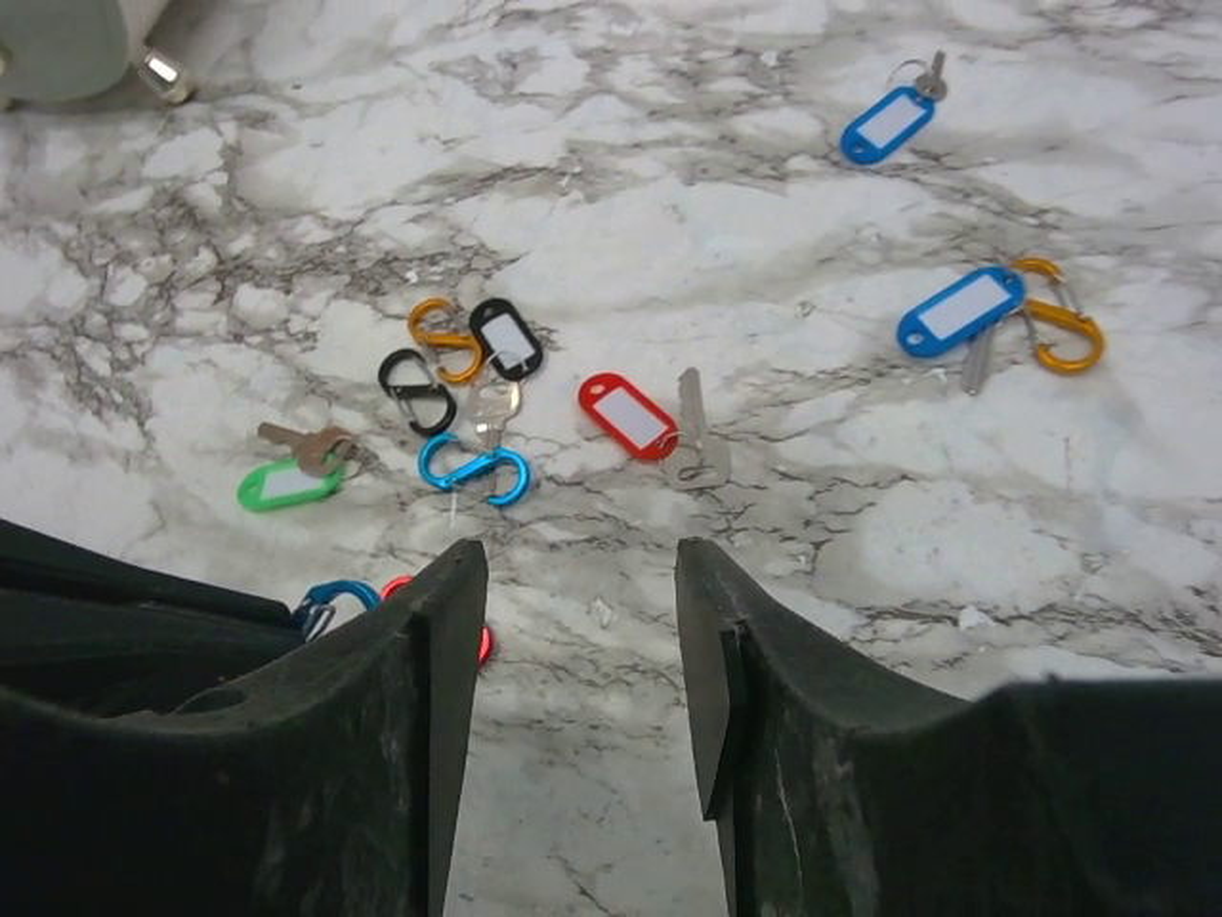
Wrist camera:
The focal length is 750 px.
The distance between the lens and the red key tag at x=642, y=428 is 0.292 meters.
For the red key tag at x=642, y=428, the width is 0.021 meters.
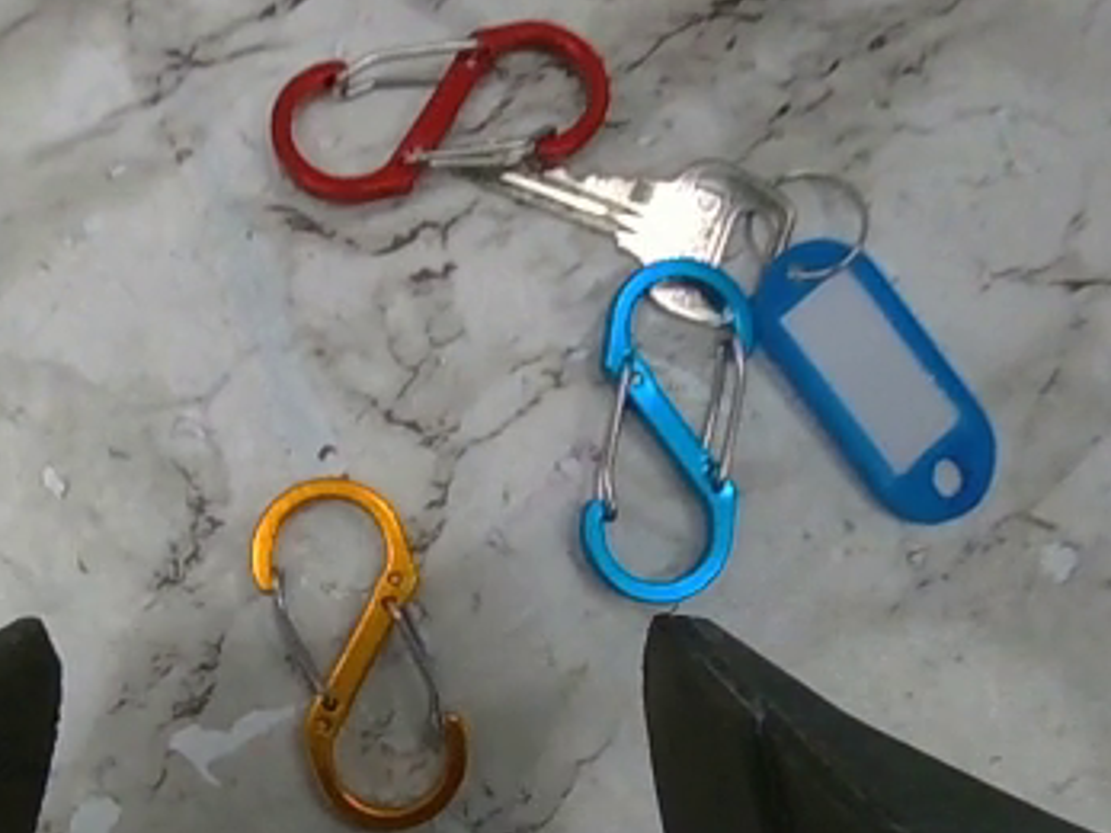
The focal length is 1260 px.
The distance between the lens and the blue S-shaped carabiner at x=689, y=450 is 0.184 meters.
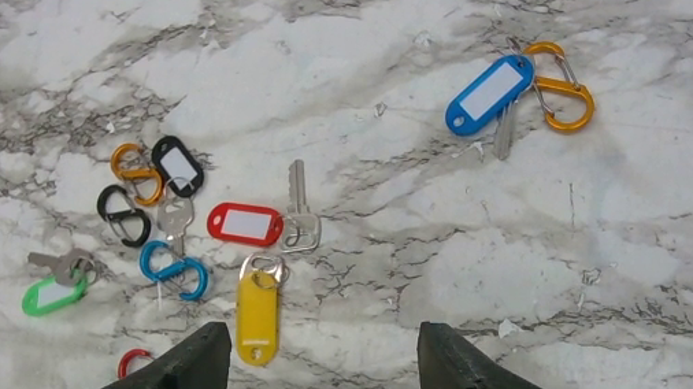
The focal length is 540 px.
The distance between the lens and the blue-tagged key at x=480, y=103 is 0.266 meters.
